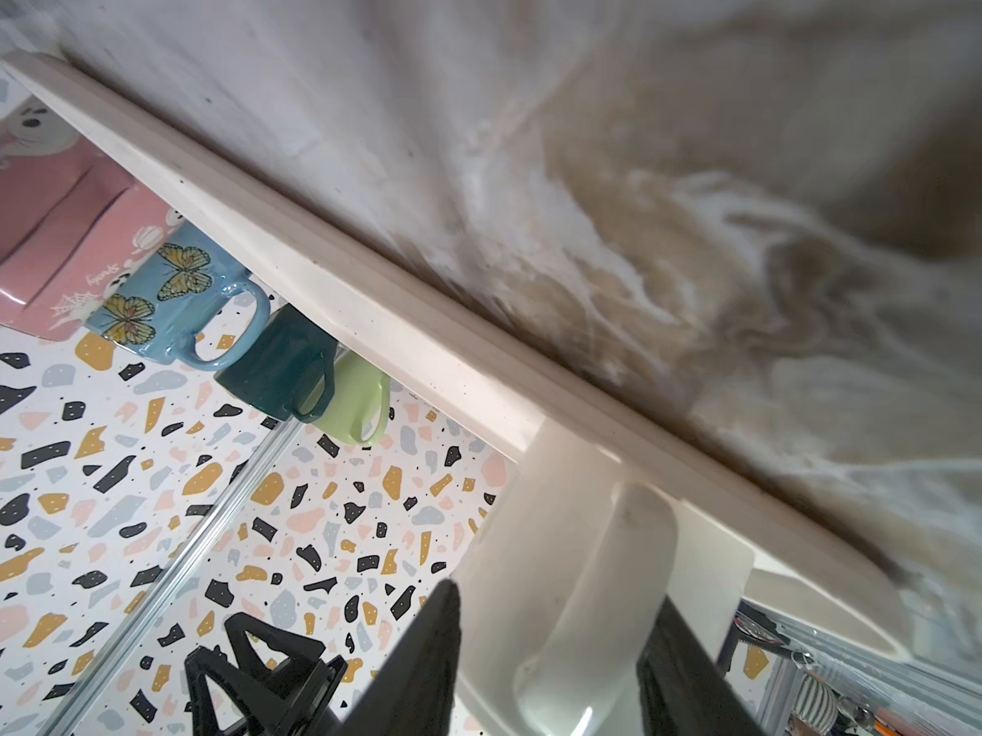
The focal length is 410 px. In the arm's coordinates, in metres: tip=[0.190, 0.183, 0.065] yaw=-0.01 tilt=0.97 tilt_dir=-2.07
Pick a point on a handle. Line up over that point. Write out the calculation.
Handle: at (238, 287)
Spot straight below the gripper: (622, 457)
Gap right in the picture ≈ -0.336 m
Gap up in the picture ≈ -0.239 m (as if seen from straight overhead; perspective puts the point's pixel above the landing spot)
Picture right, in the arm's axes = (cos(yaw), sin(yaw)) = (cos(-0.01), sin(-0.01)) = (1.000, -0.010)
Picture up, in the arm's axes = (-sin(yaw), cos(yaw)) = (0.010, 1.000)
Move = gap right × picture right + gap up × picture up = -0.336 × (1.000, -0.010) + (-0.239) × (0.010, 1.000) = (-0.338, -0.236) m
Target = tip + move = (0.190, 0.183) + (-0.338, -0.236) = (-0.148, -0.053) m
Distance to move = √((-0.338)² + (-0.236)²) = 0.412 m
Lined up before moving (within 0.02 m)? 0.412 ≥ 0.02, so no
